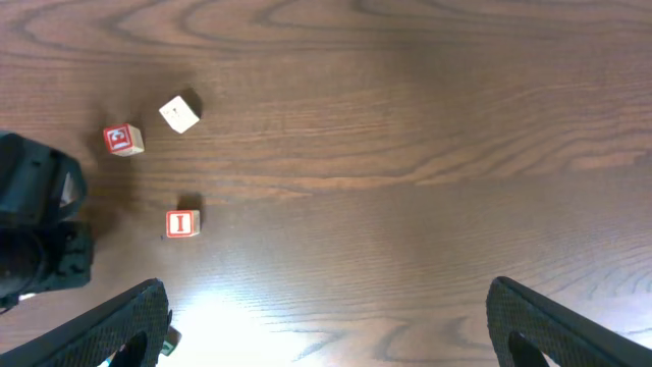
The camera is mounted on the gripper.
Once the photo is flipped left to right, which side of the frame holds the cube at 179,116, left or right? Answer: right
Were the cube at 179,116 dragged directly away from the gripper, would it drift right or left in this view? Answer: left
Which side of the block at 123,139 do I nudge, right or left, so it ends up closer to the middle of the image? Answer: left
